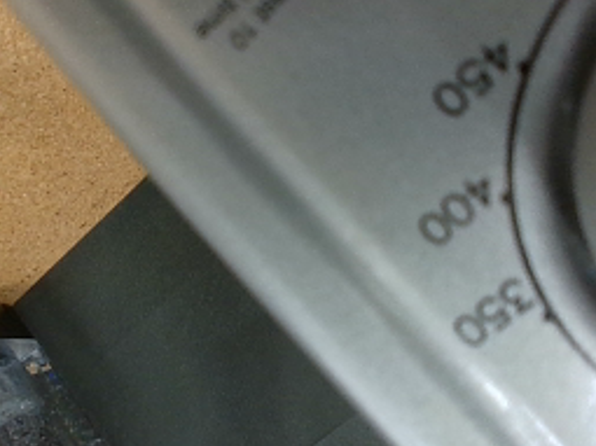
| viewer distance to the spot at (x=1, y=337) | 435 millimetres |
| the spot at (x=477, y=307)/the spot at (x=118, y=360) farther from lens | The spot at (x=118, y=360) |
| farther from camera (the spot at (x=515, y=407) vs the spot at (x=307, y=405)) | The spot at (x=307, y=405) |
